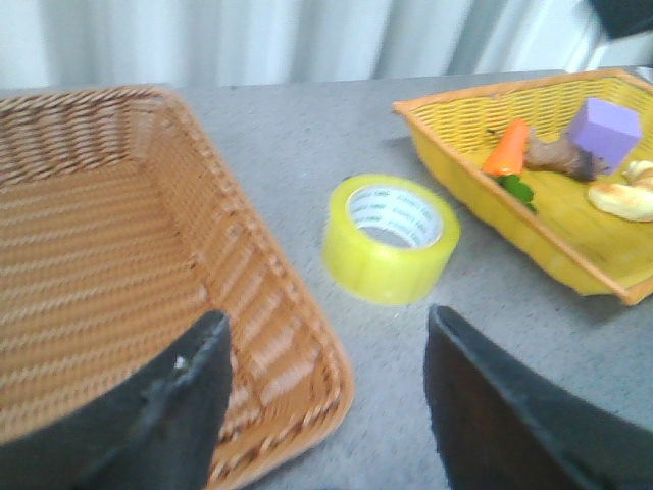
Are the gripper fingertips closer than 20 inches to the brown basket at (133,235)? Return a boolean.

True

How far are you from the yellow tape roll at (382,273)? Measure from the fingertips.

10.6 inches.

